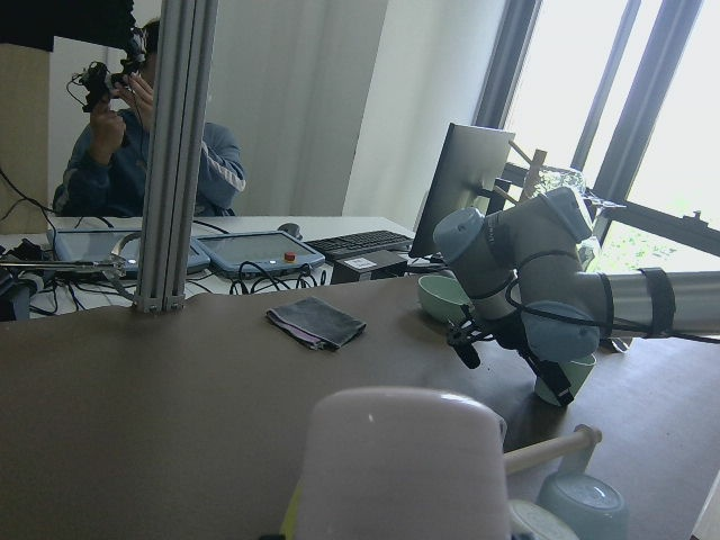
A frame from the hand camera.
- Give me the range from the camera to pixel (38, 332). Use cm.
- The depth is 66.4 centimetres.
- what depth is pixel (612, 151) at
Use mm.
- Around 2770 millimetres.
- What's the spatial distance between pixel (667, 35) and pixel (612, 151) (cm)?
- ~59.0 centimetres
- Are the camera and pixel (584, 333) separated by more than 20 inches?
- Yes.
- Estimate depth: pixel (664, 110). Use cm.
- Looks like 262.2 centimetres.
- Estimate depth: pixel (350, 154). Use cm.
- The depth is 266.7 centimetres.
